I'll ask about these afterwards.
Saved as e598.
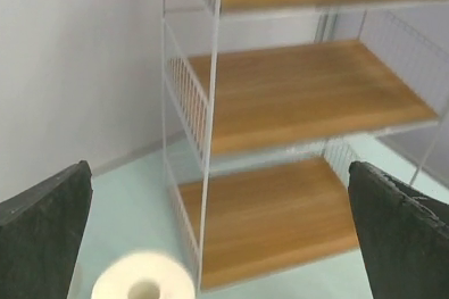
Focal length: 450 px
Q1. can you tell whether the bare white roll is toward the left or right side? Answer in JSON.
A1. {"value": "left"}

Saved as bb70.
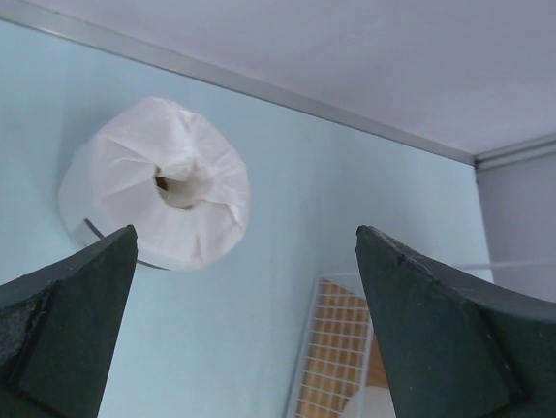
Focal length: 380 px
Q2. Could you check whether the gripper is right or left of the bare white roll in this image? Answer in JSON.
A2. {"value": "right"}

